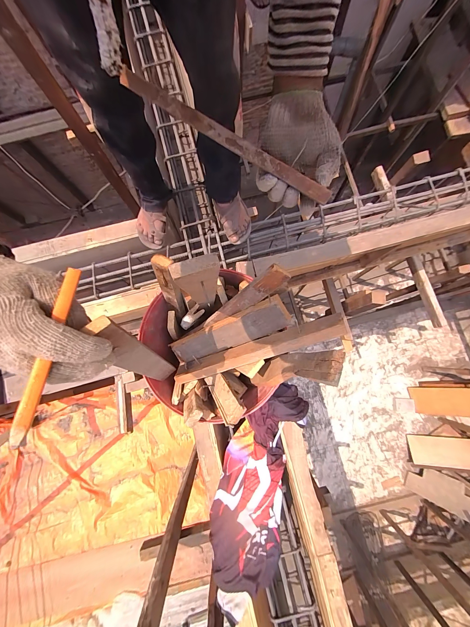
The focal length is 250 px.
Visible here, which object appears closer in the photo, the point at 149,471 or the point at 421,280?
the point at 421,280

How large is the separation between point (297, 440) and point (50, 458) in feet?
7.816

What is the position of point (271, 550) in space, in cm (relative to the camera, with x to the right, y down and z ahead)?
(11.4, 73.8, 76.8)

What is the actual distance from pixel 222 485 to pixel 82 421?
1985 mm

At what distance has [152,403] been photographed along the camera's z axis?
2212 mm

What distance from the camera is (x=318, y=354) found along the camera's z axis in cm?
33.1

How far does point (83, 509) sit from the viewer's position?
2.047 m

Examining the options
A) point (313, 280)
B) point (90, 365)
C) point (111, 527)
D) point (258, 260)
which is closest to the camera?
point (90, 365)

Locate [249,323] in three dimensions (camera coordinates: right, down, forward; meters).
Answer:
(0.027, 0.018, 0.466)

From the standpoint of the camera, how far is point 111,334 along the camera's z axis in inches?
9.24

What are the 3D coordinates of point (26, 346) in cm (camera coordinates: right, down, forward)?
(-15.3, 2.4, 18.1)

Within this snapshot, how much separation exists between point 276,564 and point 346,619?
223mm

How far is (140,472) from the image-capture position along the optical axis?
2123 millimetres

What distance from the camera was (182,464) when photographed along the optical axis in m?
2.196

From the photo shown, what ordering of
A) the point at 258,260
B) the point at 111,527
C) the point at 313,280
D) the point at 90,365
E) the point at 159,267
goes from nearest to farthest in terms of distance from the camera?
the point at 90,365, the point at 159,267, the point at 258,260, the point at 313,280, the point at 111,527

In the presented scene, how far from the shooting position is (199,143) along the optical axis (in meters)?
0.717

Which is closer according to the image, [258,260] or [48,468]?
[258,260]

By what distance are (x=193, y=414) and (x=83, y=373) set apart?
10.01 inches

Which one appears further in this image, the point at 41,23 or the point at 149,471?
the point at 149,471

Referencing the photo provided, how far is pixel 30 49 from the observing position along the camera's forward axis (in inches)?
37.97

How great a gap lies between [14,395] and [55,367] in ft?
4.646

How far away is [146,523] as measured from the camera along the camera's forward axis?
1.983 m

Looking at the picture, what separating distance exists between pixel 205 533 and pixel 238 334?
1123mm
